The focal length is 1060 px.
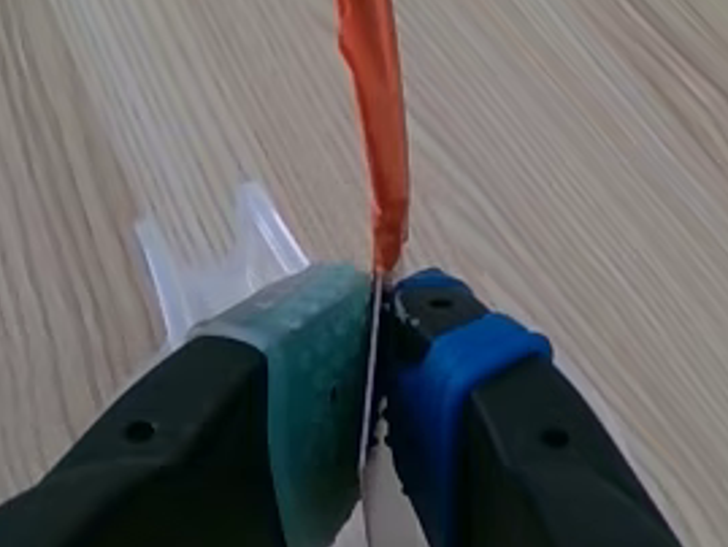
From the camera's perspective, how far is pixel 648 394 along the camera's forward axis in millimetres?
274

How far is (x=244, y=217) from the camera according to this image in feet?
1.032

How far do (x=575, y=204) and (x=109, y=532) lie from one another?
0.814ft

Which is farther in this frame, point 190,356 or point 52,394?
point 52,394

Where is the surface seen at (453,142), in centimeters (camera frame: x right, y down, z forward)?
(2.8, -4.0, 32.7)

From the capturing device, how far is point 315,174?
322 mm

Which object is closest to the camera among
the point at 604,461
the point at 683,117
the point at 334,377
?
the point at 604,461

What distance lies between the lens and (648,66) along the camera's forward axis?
0.340 m

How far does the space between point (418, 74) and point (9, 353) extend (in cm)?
14.9

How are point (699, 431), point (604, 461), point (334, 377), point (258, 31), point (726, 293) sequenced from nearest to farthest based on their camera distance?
point (604, 461)
point (334, 377)
point (699, 431)
point (726, 293)
point (258, 31)

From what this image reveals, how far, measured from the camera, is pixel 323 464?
0.385 ft

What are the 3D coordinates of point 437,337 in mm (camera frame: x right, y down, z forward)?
(7, 6, 106)

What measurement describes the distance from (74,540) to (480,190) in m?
0.249

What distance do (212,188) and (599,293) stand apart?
0.118m

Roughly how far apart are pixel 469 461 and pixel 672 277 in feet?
0.685

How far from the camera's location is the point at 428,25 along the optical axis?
1.165 ft

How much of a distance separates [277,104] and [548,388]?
0.831 ft

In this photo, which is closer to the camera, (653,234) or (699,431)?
(699,431)

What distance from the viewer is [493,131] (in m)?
0.328

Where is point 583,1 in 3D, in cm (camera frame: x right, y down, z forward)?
(7.5, -9.3, 35.9)

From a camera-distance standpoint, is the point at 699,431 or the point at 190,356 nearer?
the point at 190,356

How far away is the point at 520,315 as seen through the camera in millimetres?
290

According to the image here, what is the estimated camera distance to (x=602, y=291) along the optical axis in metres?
0.293
